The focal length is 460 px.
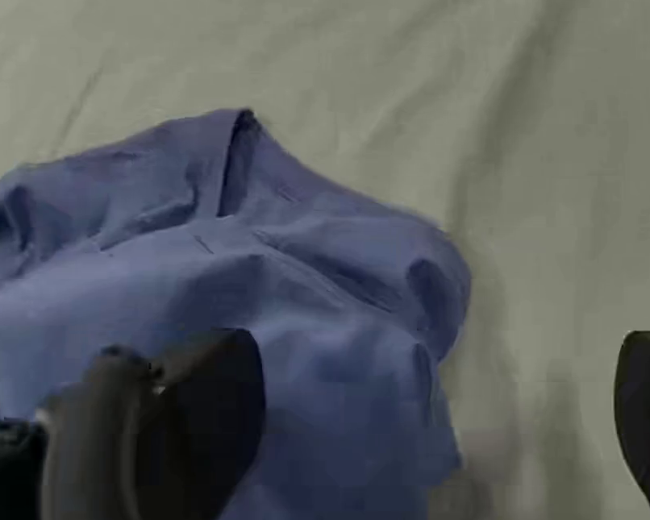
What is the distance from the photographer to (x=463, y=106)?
0.18m

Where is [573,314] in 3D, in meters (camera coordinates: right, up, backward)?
(0.081, -0.022, -0.139)

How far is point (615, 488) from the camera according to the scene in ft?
0.38

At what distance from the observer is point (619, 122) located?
0.15 meters

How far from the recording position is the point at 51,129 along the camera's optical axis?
0.29 metres

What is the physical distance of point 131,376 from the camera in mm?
118

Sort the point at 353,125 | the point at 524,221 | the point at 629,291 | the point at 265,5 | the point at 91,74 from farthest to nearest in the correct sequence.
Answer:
the point at 91,74
the point at 265,5
the point at 353,125
the point at 524,221
the point at 629,291

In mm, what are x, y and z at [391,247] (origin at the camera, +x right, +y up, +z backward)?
(29, 5, -205)

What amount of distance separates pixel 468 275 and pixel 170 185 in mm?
153

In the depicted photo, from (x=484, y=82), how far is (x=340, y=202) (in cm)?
8.5

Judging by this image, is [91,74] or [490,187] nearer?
[490,187]

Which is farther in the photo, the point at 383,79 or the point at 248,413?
the point at 383,79

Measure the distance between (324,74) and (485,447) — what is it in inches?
7.13

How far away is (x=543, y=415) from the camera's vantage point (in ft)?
0.43

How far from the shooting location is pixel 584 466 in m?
0.12

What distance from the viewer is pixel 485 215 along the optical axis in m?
0.16

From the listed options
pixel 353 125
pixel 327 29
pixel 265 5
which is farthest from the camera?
pixel 265 5

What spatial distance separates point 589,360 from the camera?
132 mm

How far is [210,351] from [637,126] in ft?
0.58

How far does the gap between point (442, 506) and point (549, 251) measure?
0.10 metres

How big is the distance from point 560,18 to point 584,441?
193 mm

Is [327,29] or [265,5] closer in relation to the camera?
[327,29]

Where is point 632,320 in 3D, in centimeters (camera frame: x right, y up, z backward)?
(9.9, -2.6, -13.0)
